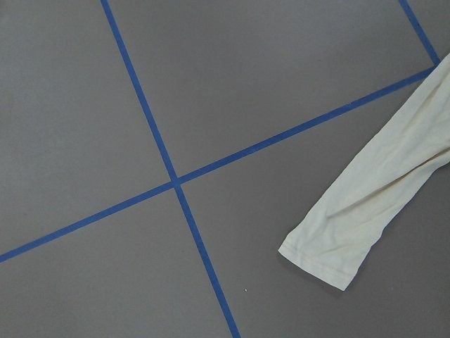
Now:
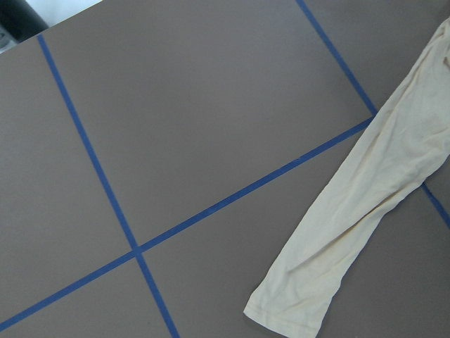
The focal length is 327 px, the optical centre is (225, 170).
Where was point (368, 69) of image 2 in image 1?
[435, 16]
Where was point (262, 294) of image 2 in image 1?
[299, 236]
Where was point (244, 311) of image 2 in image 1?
[279, 250]
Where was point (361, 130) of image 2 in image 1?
[421, 80]
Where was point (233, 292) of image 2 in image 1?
[268, 231]
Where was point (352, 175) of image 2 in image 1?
[406, 125]
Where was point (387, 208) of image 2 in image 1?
[441, 162]
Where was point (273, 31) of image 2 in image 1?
out of view
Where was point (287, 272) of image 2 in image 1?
[326, 217]
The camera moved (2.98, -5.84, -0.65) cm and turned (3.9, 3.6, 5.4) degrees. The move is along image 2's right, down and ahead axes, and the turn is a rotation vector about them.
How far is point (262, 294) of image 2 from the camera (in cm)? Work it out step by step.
Match in image 1: (299, 236)
Lens distortion: small
With the camera's turn undone = (299, 236) rotated by (-3.9, -3.6, -5.4) degrees = (286, 252)
Disparity in y = 252 - 294 = -42 px
Pixels from centre = 252 - 170 = 82 px
Depth = (focal length * move down - pixels from centre * move ahead) / disparity = (327 * (-5.84) - 82 * (-0.65)) / (-42) = (-1909.68 - (-53.3)) / (-42) = -1856.38 / (-42) = 44.2 cm
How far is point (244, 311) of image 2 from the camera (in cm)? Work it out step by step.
Match in image 1: (279, 250)
Lens distortion: small
With the camera's turn undone = (279, 250) rotated by (-3.9, -3.6, -5.4) degrees = (267, 269)
Disparity in y = 269 - 311 = -42 px
Pixels from centre = 269 - 170 = 99 px
Depth = (focal length * move down - pixels from centre * move ahead) / disparity = (327 * (-5.84) - 99 * (-0.65)) / (-42) = (-1909.68 - (-64.35)) / (-42) = -1845.33 / (-42) = 43.9 cm
